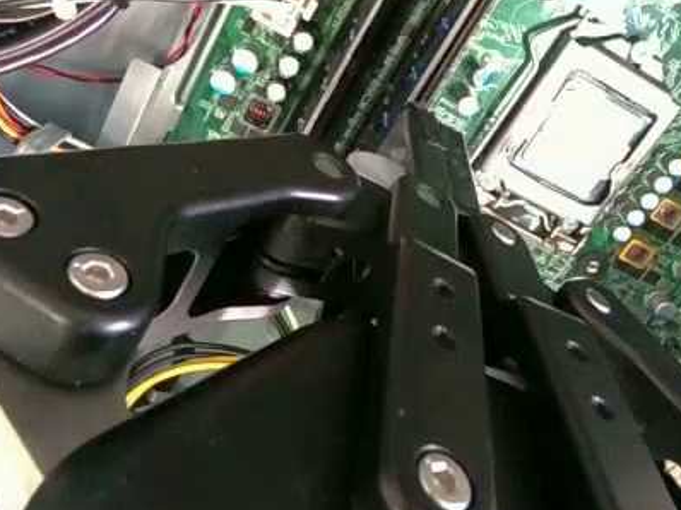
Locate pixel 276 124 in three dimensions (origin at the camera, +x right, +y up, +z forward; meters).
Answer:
(-0.021, 0.043, 0.219)

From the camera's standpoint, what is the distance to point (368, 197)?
12.2 cm

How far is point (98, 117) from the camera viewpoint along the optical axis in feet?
0.776

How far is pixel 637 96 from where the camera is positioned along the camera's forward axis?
0.211m

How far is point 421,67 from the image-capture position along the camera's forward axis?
0.205 meters

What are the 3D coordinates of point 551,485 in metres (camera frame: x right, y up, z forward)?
(0.025, -0.027, 0.081)

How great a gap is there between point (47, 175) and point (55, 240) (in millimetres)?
12

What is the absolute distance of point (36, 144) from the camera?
200mm

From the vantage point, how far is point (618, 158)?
22.2 cm

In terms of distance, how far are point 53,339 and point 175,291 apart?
3.0 centimetres

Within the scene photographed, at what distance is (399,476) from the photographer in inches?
2.55

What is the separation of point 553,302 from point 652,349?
1.9 centimetres

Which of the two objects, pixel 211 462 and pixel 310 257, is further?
pixel 310 257

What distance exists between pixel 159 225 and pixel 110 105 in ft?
0.541

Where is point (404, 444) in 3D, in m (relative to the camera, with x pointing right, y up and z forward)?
(0.006, -0.018, 0.068)

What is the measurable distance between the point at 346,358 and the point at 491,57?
0.504 ft

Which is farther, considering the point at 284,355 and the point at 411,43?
the point at 411,43

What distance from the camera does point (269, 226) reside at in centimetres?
11.1

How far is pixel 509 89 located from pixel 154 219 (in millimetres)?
159

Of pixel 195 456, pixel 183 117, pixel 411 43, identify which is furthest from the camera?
pixel 183 117

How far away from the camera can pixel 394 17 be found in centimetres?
19.6

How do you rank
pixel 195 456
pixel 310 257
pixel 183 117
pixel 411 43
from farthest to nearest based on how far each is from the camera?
1. pixel 183 117
2. pixel 411 43
3. pixel 310 257
4. pixel 195 456
